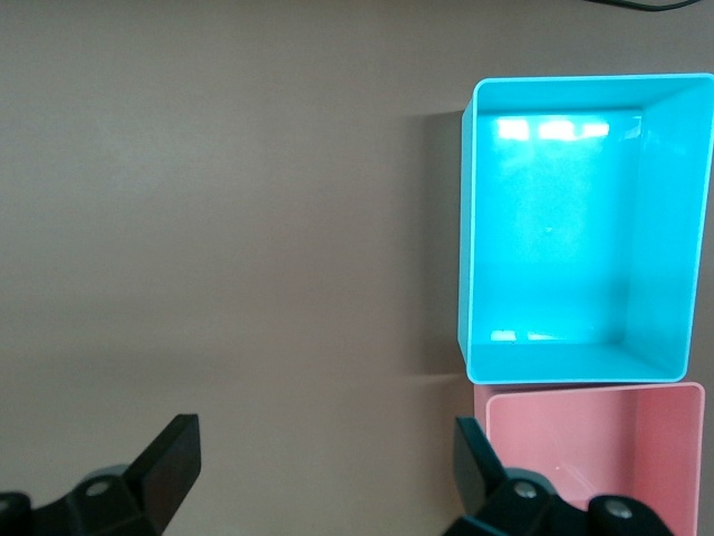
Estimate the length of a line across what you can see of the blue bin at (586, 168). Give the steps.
Physical span ≈ 32.0 cm
Opposite edges: (582, 381), (588, 77)
Span in the image = √((588 - 582)² + (381 - 77)²) = 304 px
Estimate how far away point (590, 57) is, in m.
0.503
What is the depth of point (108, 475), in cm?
11.0
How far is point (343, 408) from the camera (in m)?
0.583
